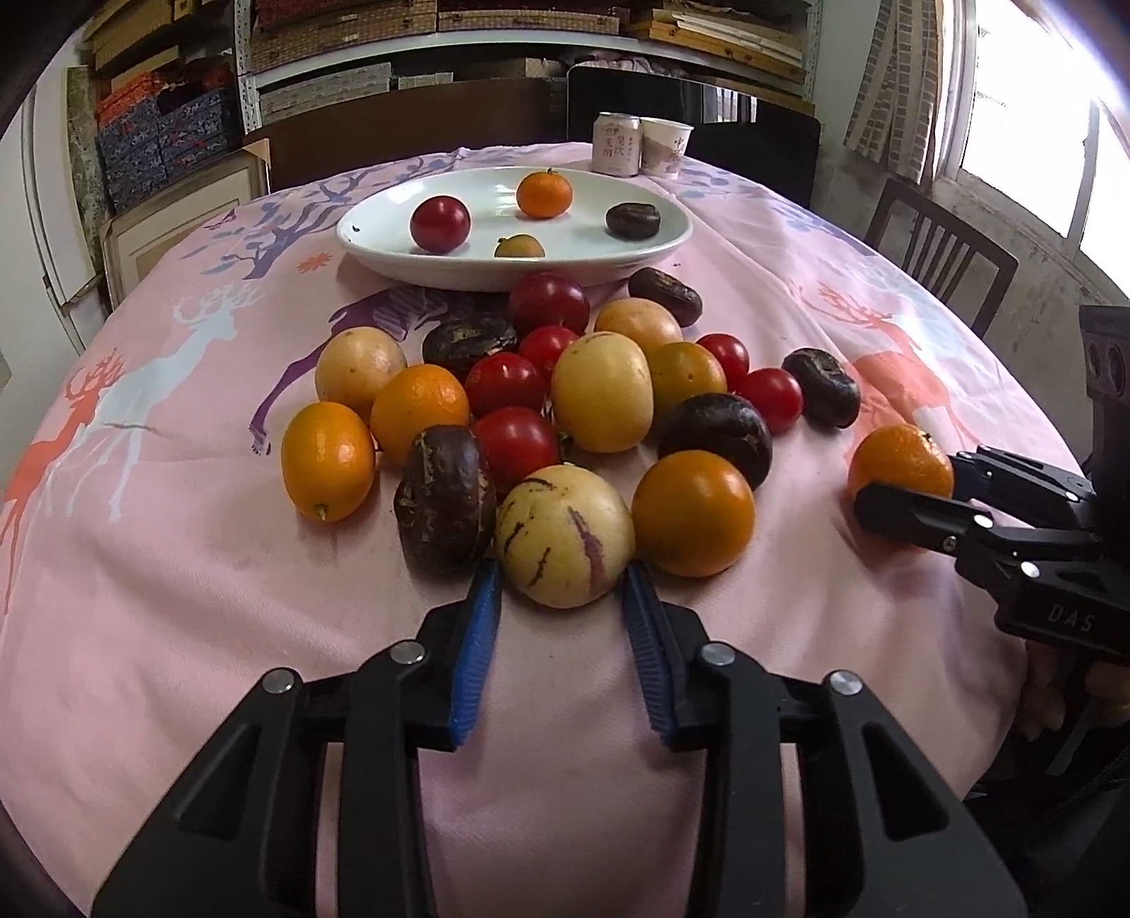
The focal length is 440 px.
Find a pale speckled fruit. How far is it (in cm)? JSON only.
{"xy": [563, 530], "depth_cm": 10.8}
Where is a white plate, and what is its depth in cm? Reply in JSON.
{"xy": [457, 272], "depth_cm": 19.8}
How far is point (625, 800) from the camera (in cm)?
8.0
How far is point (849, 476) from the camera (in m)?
0.141
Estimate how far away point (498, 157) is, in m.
0.526
